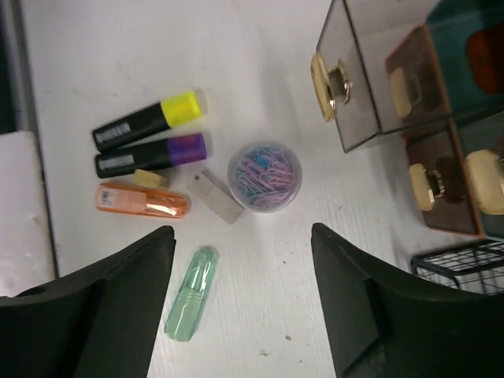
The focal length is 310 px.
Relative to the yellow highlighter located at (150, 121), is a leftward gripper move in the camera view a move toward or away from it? Toward
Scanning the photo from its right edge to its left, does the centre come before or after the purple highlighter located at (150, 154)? Before
